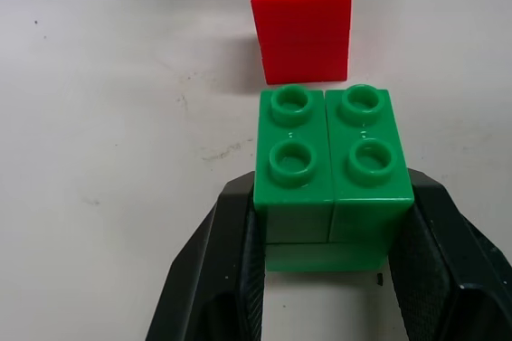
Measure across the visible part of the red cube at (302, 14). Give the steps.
True span: about 3.0 cm
Opposite edges: (253, 14), (350, 14)
Span in the image = 350 - 253 = 97 px
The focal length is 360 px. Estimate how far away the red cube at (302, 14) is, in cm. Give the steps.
Distance = focal length * true span / span in the image = 360 * 3.0 / 97 = 11.1 cm
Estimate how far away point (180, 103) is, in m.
0.14
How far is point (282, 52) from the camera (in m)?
0.12
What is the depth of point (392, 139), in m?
0.08
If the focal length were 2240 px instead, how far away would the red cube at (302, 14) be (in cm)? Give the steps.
Distance = focal length * true span / span in the image = 2240 * 3.0 / 97 = 69.3 cm
